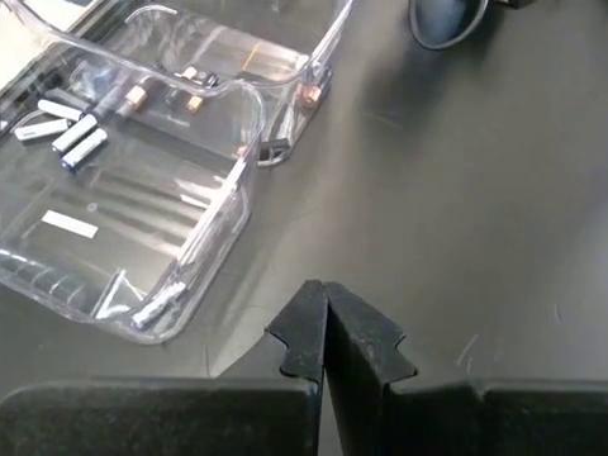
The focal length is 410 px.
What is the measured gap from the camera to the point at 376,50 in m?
0.442

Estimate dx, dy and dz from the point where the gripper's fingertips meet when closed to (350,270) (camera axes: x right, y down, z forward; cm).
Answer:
(3.1, 1.3, 21.0)

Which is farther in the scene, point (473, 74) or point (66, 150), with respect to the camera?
point (473, 74)

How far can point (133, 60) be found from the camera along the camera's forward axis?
39.0 cm

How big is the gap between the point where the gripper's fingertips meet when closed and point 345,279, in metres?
0.209

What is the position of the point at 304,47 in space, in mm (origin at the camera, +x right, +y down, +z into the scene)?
(0, -191, 435)

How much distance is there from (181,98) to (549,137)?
35.2cm

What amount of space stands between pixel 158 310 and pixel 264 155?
15.9 centimetres

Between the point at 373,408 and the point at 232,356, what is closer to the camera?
the point at 373,408

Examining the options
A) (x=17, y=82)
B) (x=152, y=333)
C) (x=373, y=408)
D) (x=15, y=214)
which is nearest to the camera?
(x=373, y=408)

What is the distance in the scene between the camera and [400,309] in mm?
307

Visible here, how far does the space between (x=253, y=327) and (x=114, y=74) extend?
28.2 centimetres

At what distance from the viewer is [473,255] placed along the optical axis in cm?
33.3

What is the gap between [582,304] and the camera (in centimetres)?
31.9

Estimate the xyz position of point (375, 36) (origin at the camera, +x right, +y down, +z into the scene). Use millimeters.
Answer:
(78, -210, 452)

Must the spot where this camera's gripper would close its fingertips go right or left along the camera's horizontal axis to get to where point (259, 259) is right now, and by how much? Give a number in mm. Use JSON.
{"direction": "left", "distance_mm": 40}

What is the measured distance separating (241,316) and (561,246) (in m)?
0.266

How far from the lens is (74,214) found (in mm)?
324

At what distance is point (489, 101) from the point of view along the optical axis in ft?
1.367

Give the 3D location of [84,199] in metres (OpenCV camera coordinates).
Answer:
(-0.182, -0.024, 0.331)

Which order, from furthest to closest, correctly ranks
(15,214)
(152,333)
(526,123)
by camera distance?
(526,123)
(15,214)
(152,333)

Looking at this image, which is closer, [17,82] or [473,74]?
[17,82]

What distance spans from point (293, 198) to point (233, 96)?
12.5 cm

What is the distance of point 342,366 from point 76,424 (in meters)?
0.057

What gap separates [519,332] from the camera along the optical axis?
1.000 ft

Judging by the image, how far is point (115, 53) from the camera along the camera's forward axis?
0.372m

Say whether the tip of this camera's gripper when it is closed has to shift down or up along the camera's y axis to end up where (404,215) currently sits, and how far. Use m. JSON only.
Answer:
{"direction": "up", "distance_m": 0.030}
